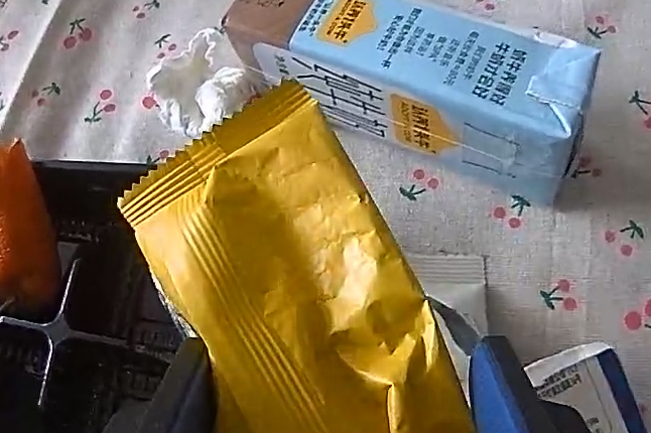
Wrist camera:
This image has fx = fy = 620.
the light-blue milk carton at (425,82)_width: 0.046 m
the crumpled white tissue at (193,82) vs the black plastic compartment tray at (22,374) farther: the crumpled white tissue
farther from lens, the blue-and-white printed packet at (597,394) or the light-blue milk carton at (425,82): the light-blue milk carton
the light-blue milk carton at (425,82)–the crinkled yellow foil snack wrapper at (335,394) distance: 0.096 m
